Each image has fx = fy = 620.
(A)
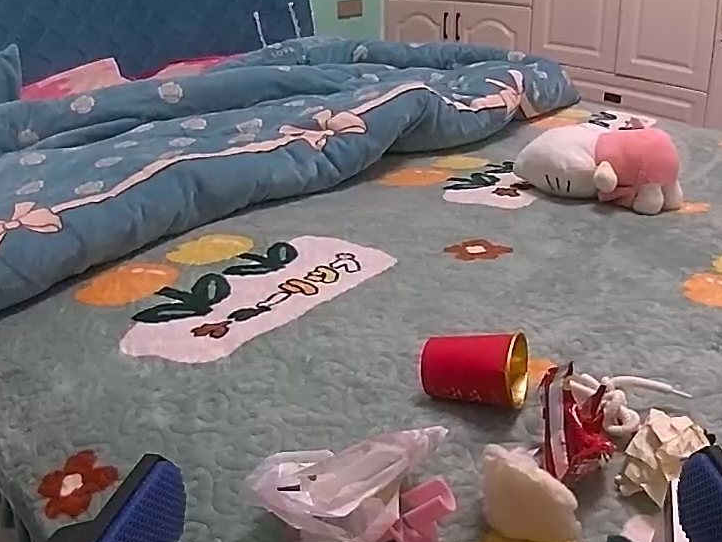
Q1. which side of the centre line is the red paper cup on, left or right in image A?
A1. right

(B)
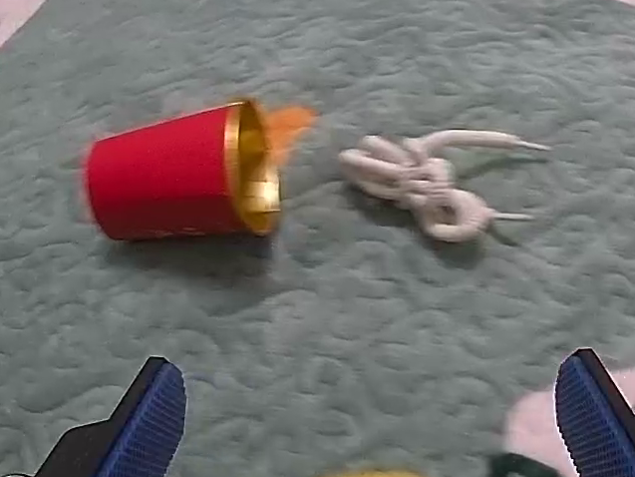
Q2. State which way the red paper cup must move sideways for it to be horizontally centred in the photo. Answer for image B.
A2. right

